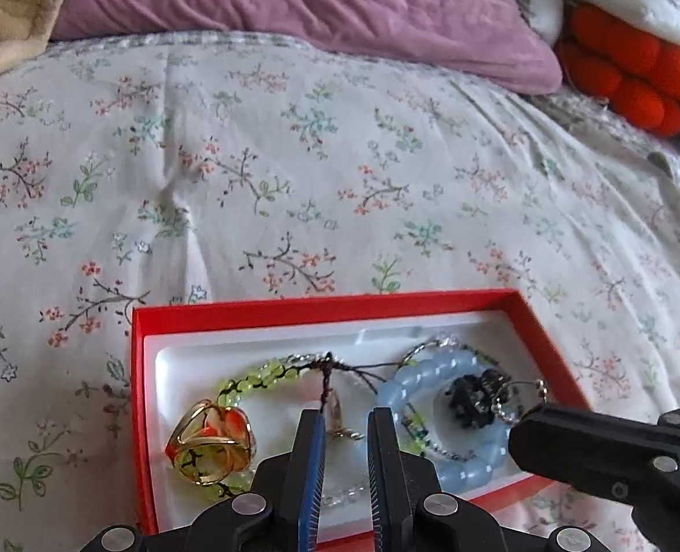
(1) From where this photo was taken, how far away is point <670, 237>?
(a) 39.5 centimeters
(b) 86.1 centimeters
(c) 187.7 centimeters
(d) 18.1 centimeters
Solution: (a)
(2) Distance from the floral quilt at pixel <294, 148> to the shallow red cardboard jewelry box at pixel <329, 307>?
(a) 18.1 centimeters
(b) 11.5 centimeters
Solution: (a)
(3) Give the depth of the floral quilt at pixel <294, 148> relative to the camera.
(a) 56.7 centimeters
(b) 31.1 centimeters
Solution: (b)
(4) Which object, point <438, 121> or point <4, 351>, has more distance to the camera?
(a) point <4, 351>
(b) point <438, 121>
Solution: (b)
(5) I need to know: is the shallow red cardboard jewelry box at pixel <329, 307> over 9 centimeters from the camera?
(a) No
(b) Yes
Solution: (b)
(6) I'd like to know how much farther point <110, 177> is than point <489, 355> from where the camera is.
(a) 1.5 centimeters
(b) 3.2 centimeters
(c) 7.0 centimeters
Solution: (c)
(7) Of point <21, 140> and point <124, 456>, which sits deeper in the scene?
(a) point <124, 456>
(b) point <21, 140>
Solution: (b)
